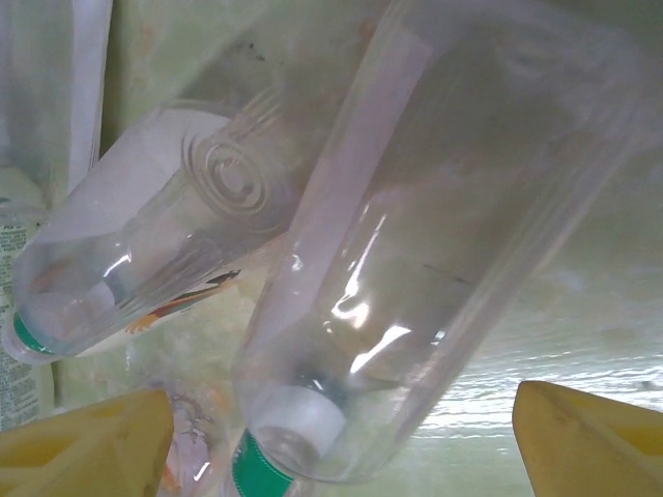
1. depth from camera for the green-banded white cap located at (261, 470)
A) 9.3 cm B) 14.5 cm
B
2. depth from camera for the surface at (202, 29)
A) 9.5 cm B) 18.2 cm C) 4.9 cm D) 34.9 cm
B
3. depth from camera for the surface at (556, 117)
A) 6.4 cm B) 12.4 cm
B
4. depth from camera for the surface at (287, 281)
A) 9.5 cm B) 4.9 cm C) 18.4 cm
C
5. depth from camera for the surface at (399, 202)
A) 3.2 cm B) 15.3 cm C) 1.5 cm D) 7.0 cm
B
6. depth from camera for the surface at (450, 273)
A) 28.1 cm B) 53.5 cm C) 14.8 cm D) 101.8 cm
C
